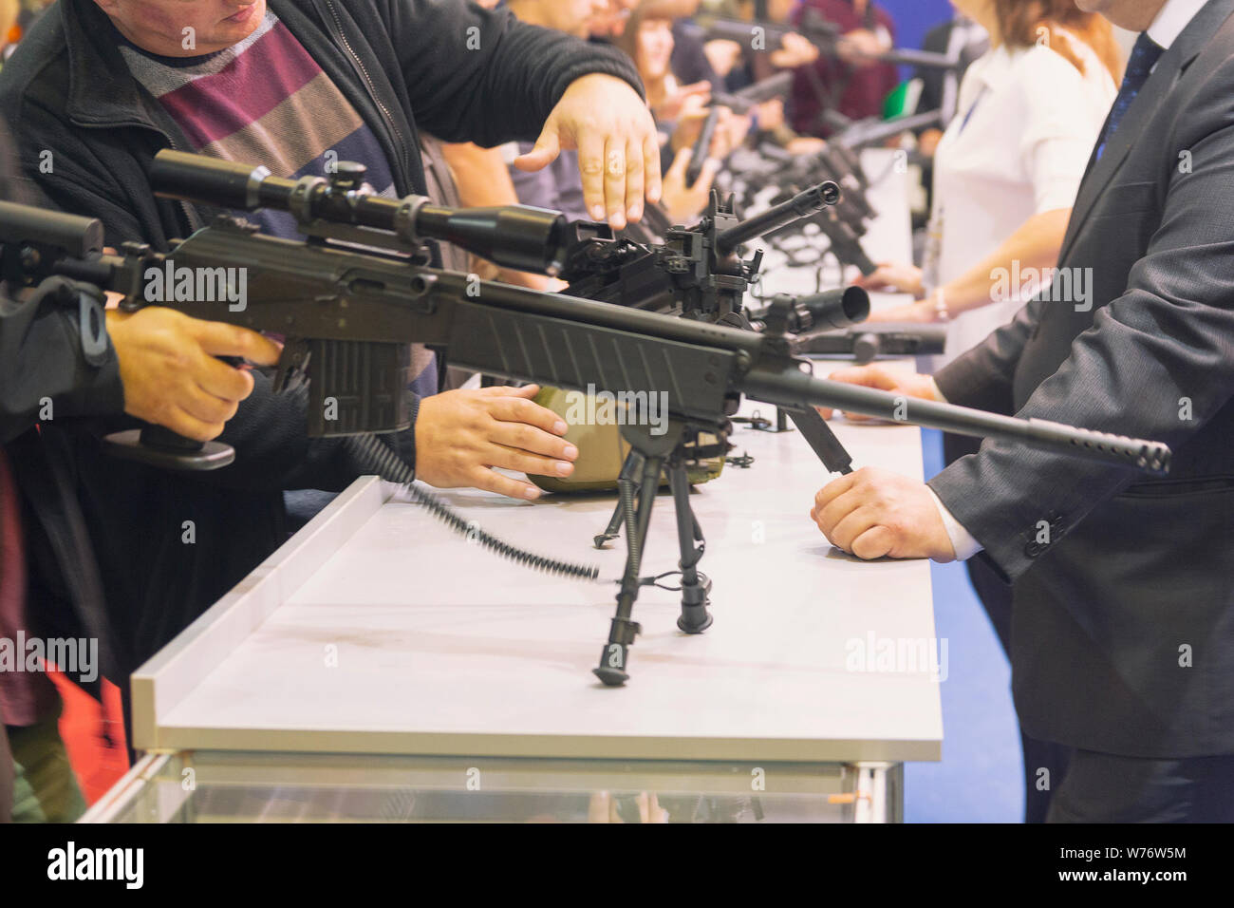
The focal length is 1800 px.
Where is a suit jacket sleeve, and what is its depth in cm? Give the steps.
Location: (990, 366)
Opposite edges: (958, 406), (1040, 304)
Apparent size = sqrt((1040 - 958)^2 + (406 - 304)^2) = 131 px
Physical size ≈ 15.4 cm
Depth = focal length * physical size / apparent size = 1800 * 15.4 / 131 = 211.6 cm
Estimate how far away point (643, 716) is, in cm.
150.8
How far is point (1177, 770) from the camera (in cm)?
178.7
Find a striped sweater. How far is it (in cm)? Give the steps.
Location: (268, 122)
Opposite edges: (116, 33), (435, 389)
Apparent size = sqrt((435 - 116)^2 + (389 - 33)^2) = 478 px
Physical size ≈ 50.6 cm
Depth = focal length * physical size / apparent size = 1800 * 50.6 / 478 = 190.5 cm
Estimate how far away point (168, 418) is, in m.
1.60
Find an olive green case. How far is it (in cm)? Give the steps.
Location: (606, 454)
Opposite edges: (537, 402), (717, 473)
Apparent size = sqrt((717 - 537)^2 + (473 - 402)^2) = 193 px
Physical size ≈ 21.0 cm
Depth = focal length * physical size / apparent size = 1800 * 21.0 / 193 = 195.9 cm
